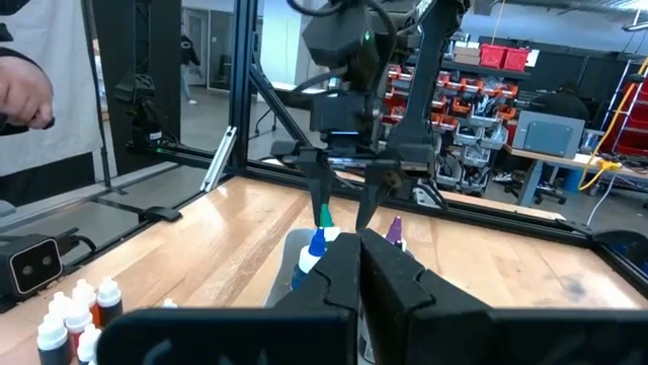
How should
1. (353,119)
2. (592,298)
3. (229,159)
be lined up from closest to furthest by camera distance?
(353,119) < (592,298) < (229,159)

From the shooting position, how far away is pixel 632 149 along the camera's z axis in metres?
3.34

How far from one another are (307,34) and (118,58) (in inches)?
103.24

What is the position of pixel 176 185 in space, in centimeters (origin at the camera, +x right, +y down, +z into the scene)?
(-123.8, 1.2, 271.4)

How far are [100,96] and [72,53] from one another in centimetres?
33.5

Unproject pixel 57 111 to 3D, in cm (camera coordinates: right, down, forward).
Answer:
(-167.7, -45.3, 202.4)

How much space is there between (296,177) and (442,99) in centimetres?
168.0

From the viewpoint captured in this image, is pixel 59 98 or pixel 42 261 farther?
pixel 59 98

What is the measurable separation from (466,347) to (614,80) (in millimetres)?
4540

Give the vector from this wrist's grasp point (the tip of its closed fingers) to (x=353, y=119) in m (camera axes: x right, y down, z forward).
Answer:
(0.017, -0.081, 0.210)

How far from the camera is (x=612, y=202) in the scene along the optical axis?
3.50m

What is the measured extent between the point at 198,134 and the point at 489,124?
2618 mm

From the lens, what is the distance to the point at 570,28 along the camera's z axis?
3.60m

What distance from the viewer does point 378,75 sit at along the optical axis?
0.36m

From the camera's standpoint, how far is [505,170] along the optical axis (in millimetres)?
2601

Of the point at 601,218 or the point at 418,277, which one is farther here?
the point at 601,218

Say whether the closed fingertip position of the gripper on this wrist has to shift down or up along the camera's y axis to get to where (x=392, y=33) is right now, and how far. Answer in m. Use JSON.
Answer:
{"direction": "up", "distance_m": 0.178}

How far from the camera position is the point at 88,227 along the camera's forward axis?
76.06 inches

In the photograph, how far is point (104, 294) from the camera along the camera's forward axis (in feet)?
0.96

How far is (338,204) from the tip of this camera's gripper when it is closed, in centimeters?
54.7

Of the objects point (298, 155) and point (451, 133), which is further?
point (451, 133)

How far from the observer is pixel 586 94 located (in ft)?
11.16

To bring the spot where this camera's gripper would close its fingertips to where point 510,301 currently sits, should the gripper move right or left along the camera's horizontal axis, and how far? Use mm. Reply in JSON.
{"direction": "right", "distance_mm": 231}

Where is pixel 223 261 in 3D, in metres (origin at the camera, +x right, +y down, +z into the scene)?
(-0.133, 0.101, 0.426)

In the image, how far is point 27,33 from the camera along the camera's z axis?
5.841 feet

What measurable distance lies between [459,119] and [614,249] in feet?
5.30

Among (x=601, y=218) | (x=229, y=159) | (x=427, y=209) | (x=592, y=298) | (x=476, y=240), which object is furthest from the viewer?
(x=601, y=218)
